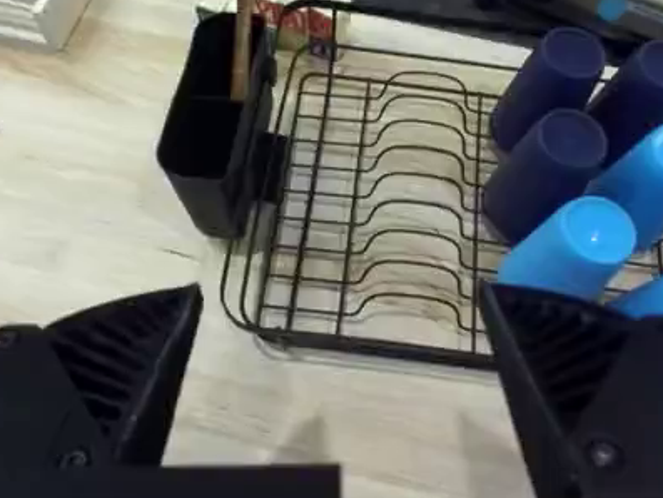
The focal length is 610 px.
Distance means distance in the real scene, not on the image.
Measure how far pixel (211, 279) and pixel (637, 213) are from each other.
Answer: 0.349 m
Looking at this photo, what's the depth of pixel (531, 77)?
Answer: 0.489 m
Estimate the camera's range to pixel (211, 279).
Answer: 0.519 m
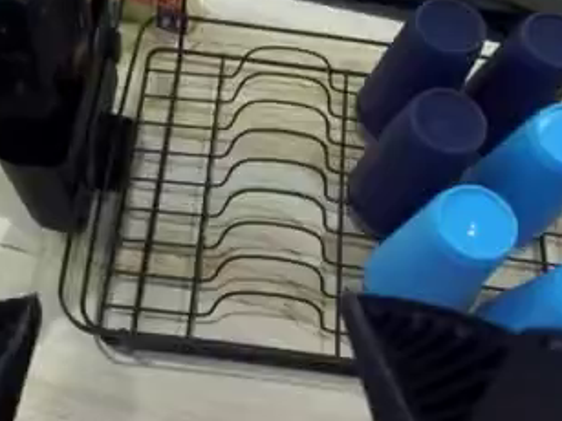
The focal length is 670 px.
Measure how far pixel (561, 107) and pixel (145, 359) are from each other.
Answer: 0.334 m
Looking at this photo, what's the depth of pixel (187, 381)?
Answer: 0.477 m
Estimate the camera's range to pixel (462, 68).
Answer: 0.503 m
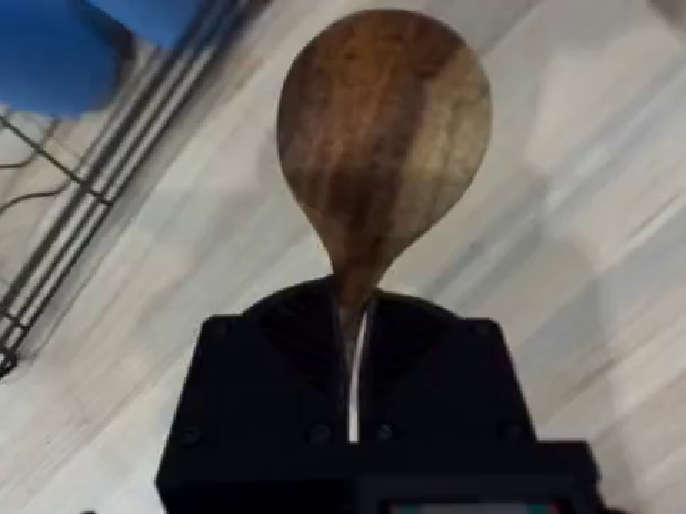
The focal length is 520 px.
Measure how far pixel (498, 102) and pixel (136, 370) are from each other.
Answer: 0.300 m
Looking at this photo, what's the depth of pixel (169, 416)?
Answer: 0.375 m
Estimate the camera's range to pixel (59, 182).
Answer: 0.345 m
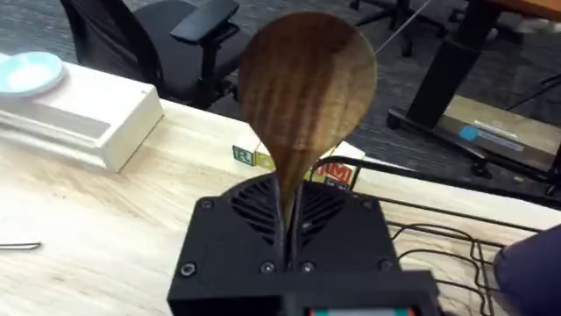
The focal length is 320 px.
Measure how far pixel (404, 262) and pixel (511, 16) are from each other.
Answer: 2.670 m
Looking at this photo, what's the depth of pixel (68, 151)?
Answer: 0.392 m
Estimate the camera's range to pixel (404, 262).
Answer: 0.344 m
